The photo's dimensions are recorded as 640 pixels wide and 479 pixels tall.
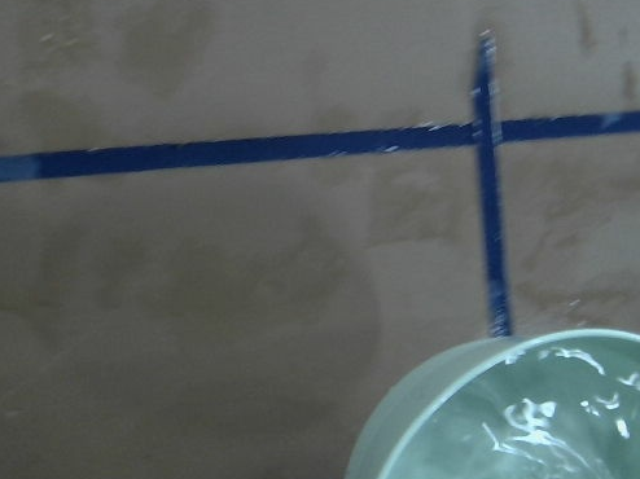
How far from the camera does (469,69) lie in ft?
0.870

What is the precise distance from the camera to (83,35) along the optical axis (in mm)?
232

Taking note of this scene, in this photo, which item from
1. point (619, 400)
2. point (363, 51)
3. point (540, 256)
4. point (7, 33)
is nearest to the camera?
point (619, 400)

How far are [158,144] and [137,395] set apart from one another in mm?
104

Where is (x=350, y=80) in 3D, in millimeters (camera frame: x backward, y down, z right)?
(-255, -67, 13)

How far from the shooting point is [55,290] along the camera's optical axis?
0.238 metres

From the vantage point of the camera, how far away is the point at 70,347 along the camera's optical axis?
0.241 m

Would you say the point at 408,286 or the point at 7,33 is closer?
the point at 7,33

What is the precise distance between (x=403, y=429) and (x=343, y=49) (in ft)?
0.521

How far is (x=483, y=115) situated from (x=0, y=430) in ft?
0.791

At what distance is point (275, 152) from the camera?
0.251m

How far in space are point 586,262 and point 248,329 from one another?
0.527 feet

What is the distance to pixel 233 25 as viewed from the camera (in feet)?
0.798

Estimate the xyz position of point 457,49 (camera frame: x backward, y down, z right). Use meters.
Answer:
(-0.263, -0.082, 0.060)

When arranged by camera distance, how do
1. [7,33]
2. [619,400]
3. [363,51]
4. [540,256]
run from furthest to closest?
1. [540,256]
2. [363,51]
3. [7,33]
4. [619,400]

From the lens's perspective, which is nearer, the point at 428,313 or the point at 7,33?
the point at 7,33

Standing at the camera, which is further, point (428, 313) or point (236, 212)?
point (428, 313)

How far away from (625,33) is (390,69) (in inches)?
4.51

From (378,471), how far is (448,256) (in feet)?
0.428

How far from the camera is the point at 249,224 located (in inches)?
9.91

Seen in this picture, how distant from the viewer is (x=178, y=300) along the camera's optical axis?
0.248 metres

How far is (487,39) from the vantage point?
26.6cm

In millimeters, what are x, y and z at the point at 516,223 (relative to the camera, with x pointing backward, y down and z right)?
(-276, -7, 89)
